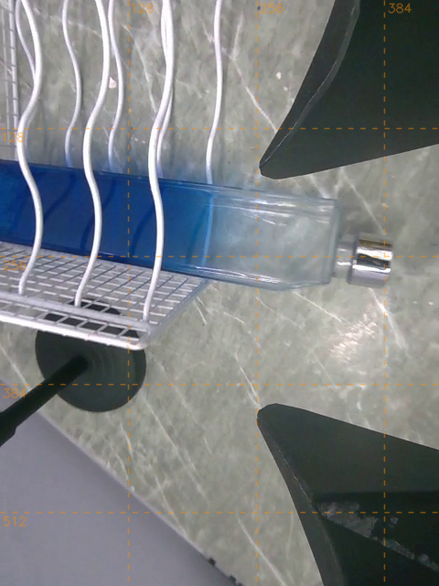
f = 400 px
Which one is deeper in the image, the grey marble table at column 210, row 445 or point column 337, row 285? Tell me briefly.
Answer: The grey marble table at column 210, row 445 is the more distant one.
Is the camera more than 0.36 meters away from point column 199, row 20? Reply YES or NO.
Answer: NO
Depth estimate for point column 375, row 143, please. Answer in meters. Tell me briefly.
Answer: I'd estimate 0.111 meters.
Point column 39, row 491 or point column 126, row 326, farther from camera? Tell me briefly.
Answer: The farther one is point column 39, row 491.
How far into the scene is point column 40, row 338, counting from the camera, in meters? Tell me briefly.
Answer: Around 0.389 meters.
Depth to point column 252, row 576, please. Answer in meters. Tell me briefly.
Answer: Around 0.423 meters.
